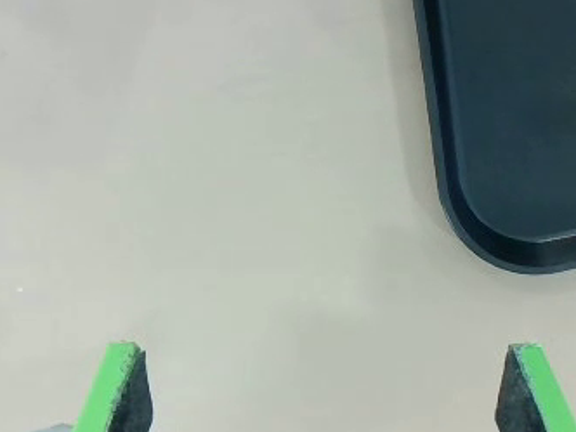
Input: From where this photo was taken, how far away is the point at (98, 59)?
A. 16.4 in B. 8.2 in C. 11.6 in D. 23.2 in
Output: C. 11.6 in
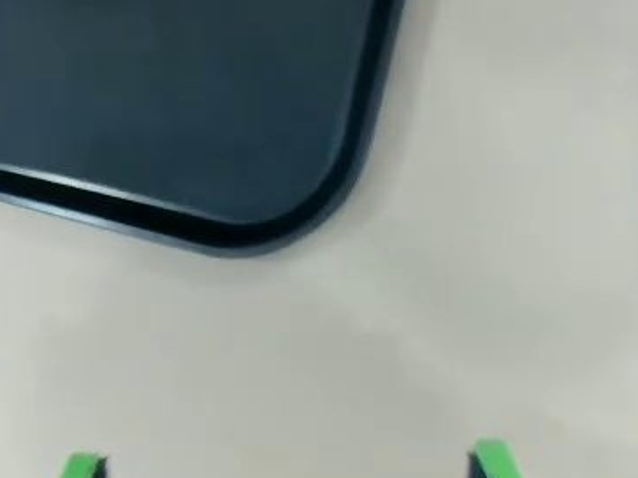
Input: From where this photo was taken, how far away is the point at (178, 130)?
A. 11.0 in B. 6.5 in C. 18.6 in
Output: A. 11.0 in
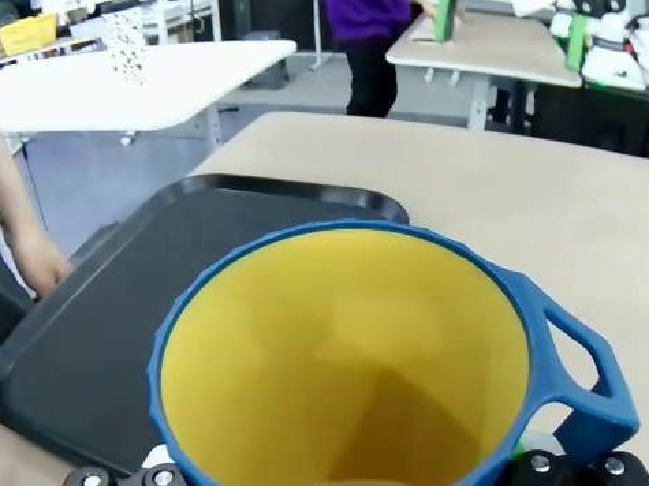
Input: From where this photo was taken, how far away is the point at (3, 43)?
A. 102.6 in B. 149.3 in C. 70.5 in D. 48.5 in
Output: A. 102.6 in
